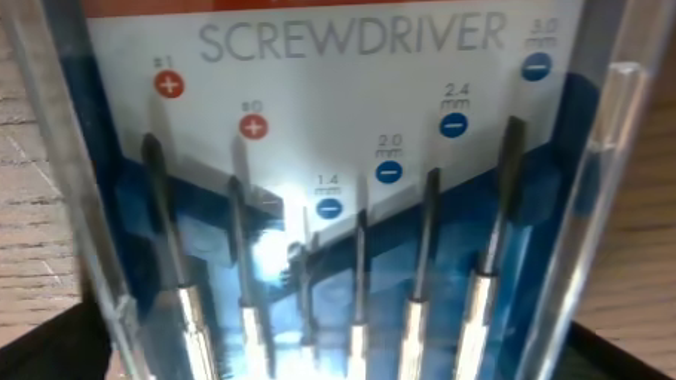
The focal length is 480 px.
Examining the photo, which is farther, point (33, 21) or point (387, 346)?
point (387, 346)

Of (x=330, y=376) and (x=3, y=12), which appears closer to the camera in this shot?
(x=3, y=12)

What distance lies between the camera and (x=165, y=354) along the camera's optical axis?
8.5 centimetres

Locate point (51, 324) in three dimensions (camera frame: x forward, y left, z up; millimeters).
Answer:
(79, 48, -23)

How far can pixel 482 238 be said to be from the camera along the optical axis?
2.94 inches

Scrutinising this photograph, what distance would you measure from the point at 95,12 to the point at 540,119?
60 millimetres

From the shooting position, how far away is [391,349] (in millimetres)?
86

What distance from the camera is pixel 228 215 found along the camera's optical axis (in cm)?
7.1

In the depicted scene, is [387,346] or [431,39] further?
[387,346]

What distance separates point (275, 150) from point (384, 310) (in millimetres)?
34

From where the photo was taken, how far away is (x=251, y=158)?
6.7 centimetres

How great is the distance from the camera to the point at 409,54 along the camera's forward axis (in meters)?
0.061

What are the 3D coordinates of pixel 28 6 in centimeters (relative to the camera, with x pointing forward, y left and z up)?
(5.7, 3.9, 2.3)

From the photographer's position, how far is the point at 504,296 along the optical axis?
81mm

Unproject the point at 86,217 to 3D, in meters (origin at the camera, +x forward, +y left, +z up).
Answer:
(0.071, 0.038, -0.004)

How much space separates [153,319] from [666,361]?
10.8cm

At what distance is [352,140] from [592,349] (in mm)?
48

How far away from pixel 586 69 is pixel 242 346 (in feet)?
0.225

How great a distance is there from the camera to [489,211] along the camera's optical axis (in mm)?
72

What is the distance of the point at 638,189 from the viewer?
8.4cm
